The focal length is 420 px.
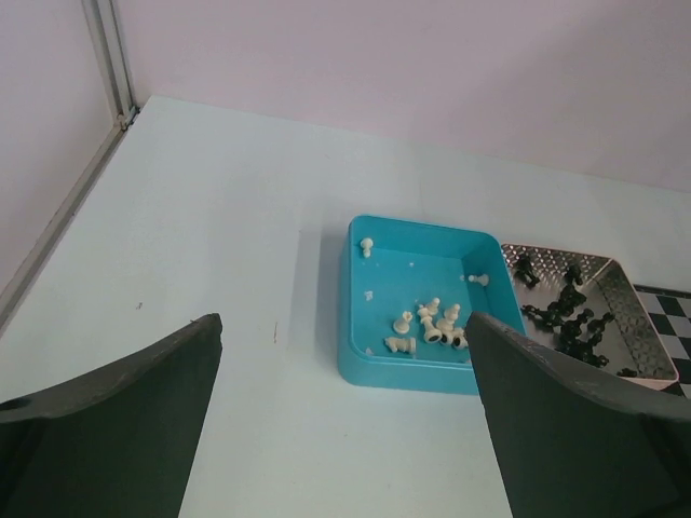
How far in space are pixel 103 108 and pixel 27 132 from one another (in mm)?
171

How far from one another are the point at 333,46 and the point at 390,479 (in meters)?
0.543

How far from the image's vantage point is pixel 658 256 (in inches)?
25.12

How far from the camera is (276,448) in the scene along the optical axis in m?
0.369

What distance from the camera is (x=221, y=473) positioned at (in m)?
0.349

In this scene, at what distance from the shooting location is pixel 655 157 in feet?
2.341

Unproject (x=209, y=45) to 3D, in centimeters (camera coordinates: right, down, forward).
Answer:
(-19.7, -30.7, 59.3)

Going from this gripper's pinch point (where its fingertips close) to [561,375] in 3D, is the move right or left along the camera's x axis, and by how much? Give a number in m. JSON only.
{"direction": "right", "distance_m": 0.045}

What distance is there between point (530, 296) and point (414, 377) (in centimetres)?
22.7

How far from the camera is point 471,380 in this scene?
406mm

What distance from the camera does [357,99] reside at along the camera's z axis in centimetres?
65.1

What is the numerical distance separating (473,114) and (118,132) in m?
0.543

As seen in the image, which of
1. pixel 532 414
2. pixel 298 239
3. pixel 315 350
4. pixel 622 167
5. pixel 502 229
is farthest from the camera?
pixel 622 167

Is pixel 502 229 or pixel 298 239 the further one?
pixel 502 229

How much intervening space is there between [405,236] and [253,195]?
0.682 ft

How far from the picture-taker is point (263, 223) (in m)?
0.531

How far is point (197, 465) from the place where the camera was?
0.349 m

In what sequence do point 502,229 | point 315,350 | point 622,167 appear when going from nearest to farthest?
point 315,350 < point 502,229 < point 622,167

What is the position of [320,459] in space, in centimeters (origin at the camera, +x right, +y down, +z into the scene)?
(-2.6, 17.3, 37.0)

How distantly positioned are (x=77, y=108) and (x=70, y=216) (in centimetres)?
14.4

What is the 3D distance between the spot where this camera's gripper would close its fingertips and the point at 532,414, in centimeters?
7.2

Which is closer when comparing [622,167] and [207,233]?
[207,233]

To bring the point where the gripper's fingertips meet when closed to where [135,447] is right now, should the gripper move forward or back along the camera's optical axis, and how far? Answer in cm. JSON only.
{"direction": "back", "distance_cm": 6.1}

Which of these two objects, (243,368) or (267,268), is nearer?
(243,368)

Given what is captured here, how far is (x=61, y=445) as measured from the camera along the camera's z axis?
66mm

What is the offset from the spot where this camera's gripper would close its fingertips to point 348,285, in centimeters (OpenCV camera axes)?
(0.1, 0.6, 28.5)

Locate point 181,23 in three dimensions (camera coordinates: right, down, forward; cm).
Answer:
(-22.8, -32.6, 57.0)
